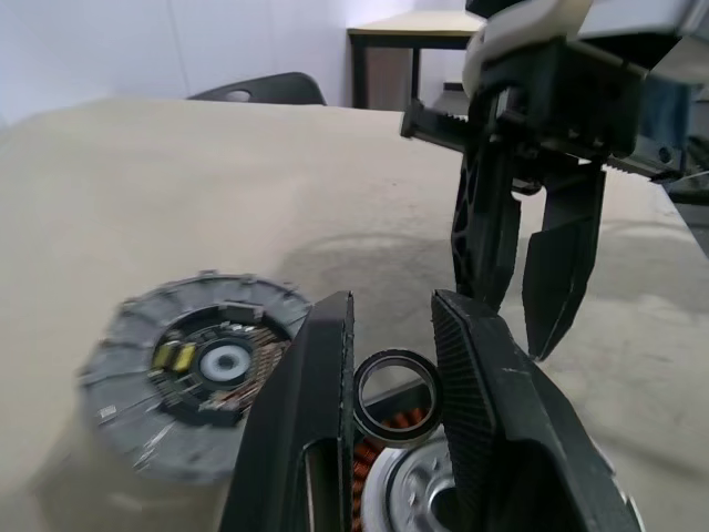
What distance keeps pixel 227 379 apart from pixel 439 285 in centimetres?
14.0

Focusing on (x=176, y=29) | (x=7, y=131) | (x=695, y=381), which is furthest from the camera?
(x=176, y=29)

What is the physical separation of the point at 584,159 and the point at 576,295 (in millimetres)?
48

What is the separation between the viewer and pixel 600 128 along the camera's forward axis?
138 mm

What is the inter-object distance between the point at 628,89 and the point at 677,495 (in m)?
0.14

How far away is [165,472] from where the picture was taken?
4.54 inches

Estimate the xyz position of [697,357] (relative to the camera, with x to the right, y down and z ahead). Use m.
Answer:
(0.159, 0.040, 0.198)

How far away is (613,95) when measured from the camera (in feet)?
0.45

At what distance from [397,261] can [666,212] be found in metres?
0.22

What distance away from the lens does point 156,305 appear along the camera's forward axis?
0.16 metres

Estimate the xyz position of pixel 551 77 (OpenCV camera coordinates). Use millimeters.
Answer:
(62, -61, 134)

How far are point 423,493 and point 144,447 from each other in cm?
8.1

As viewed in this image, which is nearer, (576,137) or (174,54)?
(576,137)

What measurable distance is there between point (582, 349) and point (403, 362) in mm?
143

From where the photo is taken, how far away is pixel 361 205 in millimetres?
342

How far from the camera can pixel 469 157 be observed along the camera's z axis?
0.16 m

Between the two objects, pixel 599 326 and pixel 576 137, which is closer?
pixel 576 137

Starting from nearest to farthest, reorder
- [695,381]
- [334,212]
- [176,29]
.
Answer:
[695,381] → [334,212] → [176,29]

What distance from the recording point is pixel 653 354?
20.1 cm

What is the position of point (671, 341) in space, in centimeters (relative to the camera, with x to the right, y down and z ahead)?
(15.3, 3.4, 20.6)

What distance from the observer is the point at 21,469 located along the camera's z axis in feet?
0.53

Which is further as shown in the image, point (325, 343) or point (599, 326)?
point (599, 326)

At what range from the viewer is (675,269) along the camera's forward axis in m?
0.26
